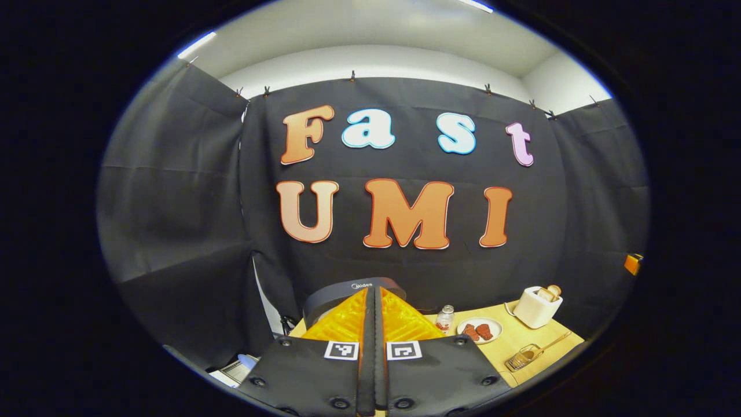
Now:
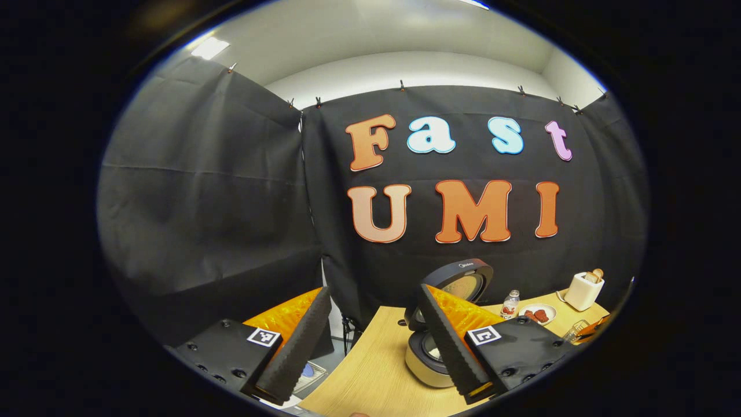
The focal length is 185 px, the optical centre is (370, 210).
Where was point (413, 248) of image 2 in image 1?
[340, 250]
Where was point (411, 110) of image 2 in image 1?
[355, 101]
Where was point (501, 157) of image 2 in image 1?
[446, 157]
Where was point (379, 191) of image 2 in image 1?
[306, 187]
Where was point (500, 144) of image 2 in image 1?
[447, 142]
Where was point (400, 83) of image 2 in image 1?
[352, 74]
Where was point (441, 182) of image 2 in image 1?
[372, 180]
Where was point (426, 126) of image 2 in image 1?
[366, 119]
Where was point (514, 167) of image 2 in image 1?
[461, 168]
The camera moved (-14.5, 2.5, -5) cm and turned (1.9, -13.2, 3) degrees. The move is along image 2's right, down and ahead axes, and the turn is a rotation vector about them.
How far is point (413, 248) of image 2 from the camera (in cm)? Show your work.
Match in image 1: (340, 250)
Lens distortion: too large to triangulate
Depth by eye ≈ 84.0 cm
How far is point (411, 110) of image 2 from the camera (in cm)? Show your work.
Match in image 1: (355, 101)
Lens distortion: too large to triangulate
Depth by eye ≈ 81.9 cm
